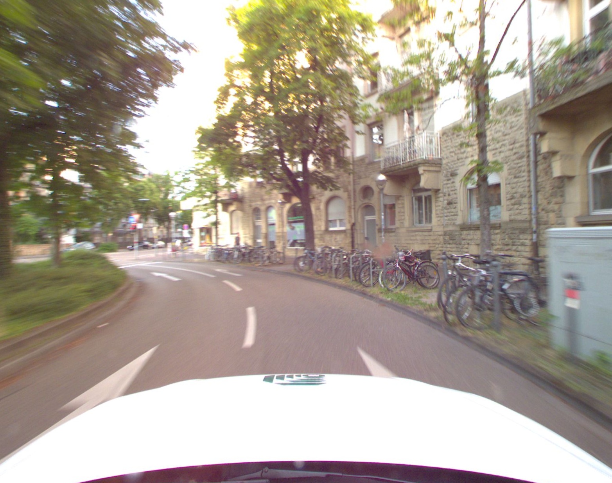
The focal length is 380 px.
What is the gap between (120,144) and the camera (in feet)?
39.6

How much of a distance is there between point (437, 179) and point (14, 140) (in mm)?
14036

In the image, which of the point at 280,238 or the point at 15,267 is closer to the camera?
the point at 15,267

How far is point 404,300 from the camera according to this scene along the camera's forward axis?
8.51 meters

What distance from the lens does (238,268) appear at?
20.9 m

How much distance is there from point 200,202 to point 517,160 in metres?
20.8

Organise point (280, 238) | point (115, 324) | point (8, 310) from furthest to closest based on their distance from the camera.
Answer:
point (280, 238), point (115, 324), point (8, 310)

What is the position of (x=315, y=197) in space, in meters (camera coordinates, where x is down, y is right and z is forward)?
(-2.82, 0.55, 24.23)

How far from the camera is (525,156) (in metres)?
11.7

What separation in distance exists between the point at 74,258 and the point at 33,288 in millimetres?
10069

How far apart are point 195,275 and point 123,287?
18.2 ft

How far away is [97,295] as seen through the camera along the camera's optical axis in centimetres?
874

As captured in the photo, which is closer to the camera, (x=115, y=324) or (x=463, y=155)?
(x=115, y=324)

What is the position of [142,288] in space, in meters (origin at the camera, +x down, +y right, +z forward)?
(1.63, -5.77, 13.08)

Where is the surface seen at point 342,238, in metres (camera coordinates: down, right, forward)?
(-0.20, 2.06, 21.95)

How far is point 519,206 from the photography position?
39.2 feet

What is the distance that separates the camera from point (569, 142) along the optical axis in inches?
394

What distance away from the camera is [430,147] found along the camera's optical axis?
15.6 metres

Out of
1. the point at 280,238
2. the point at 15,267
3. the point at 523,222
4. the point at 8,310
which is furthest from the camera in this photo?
the point at 280,238

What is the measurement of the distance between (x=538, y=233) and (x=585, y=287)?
7.99 metres

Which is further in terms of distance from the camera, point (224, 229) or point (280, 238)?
point (224, 229)

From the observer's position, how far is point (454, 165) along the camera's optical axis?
48.6 ft

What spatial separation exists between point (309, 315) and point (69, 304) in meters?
4.59
